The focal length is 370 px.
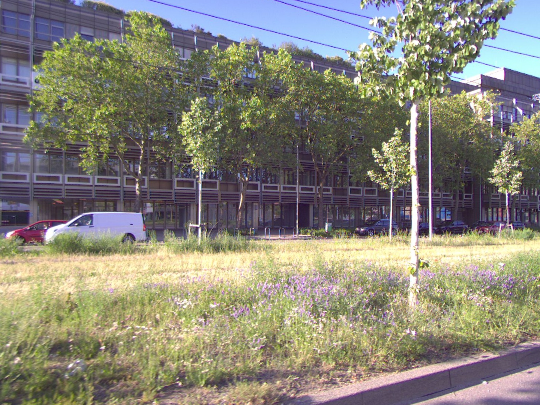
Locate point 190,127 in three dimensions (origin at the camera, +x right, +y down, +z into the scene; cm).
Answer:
(-302, -272, 1396)

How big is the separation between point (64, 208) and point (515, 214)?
2853 inches

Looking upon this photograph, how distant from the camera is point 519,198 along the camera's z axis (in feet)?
203

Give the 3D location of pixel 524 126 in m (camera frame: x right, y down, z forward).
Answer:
(35.87, -10.25, 52.84)

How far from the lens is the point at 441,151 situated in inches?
1858

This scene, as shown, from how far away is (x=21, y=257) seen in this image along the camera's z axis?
33.3ft

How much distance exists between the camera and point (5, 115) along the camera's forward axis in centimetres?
3717

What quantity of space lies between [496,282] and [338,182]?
46.2 meters

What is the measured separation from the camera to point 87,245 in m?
12.5

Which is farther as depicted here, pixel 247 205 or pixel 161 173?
pixel 247 205

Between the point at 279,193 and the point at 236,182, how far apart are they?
22.9 ft

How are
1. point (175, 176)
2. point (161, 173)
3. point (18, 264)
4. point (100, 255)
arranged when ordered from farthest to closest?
point (161, 173), point (175, 176), point (100, 255), point (18, 264)

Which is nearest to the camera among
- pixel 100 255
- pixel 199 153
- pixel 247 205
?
pixel 100 255

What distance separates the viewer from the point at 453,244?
16065mm

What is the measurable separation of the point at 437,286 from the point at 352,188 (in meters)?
44.9

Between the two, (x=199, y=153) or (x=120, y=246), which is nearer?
(x=120, y=246)

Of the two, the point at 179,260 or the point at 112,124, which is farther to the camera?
the point at 112,124

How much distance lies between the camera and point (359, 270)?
659 cm

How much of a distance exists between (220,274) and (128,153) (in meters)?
33.3

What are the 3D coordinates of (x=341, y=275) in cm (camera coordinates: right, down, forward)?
(107, 106, 558)

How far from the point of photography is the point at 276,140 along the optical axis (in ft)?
101

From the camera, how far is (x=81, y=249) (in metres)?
12.4

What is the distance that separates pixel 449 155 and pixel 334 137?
2180cm
